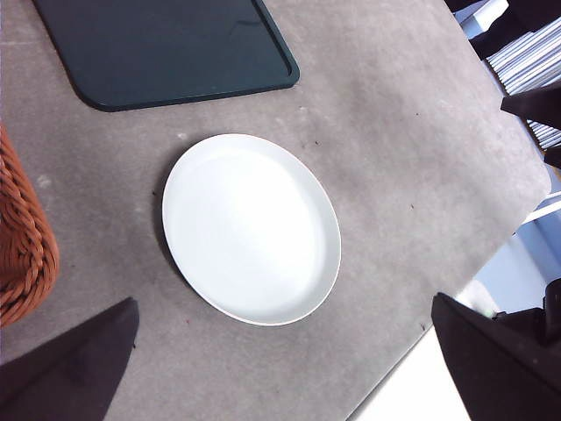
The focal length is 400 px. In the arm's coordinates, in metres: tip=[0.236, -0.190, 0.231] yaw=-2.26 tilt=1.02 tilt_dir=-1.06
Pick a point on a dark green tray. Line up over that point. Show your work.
Dark green tray: at (166, 48)
Where the gripper would land: (135, 394)
Gap right in the picture ≈ -0.037 m (as if seen from straight overhead; perspective puts the point's pixel right of the landing spot)
Gap up in the picture ≈ 0.313 m
Picture right, in the arm's axes = (cos(yaw), sin(yaw)) = (cos(-2.26), sin(-2.26)) = (-0.636, -0.772)
Picture up, in the arm's axes = (-sin(yaw), cos(yaw)) = (0.772, -0.636)
Move = gap right * picture right + gap up * picture up = -0.037 * (-0.636, -0.772) + 0.313 * (0.772, -0.636) = (0.265, -0.171) m
Target = tip + move = (0.236, -0.190) + (0.265, -0.171) = (0.501, -0.361) m
Length of the move = sqrt(0.265^2 + (-0.171)^2) = 0.315 m
Lined up before moving (within 0.02 m)? 0.315 >= 0.02, so no
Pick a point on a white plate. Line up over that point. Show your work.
White plate: at (251, 225)
Where the gripper would land: (135, 394)
Gap right in the picture ≈ 0.075 m
Gap up in the picture ≈ 0.150 m
Picture right, in the arm's axes = (cos(yaw), sin(yaw)) = (cos(-2.26), sin(-2.26)) = (-0.636, -0.772)
Picture up, in the arm's axes = (-sin(yaw), cos(yaw)) = (0.772, -0.636)
Move = gap right * picture right + gap up * picture up = 0.075 * (-0.636, -0.772) + 0.150 * (0.772, -0.636) = (0.068, -0.153) m
Target = tip + move = (0.236, -0.190) + (0.068, -0.153) = (0.304, -0.343) m
Length of the move = sqrt(0.068^2 + (-0.153)^2) = 0.167 m
Lined up before moving (within 0.02 m)? 0.167 >= 0.02, so no
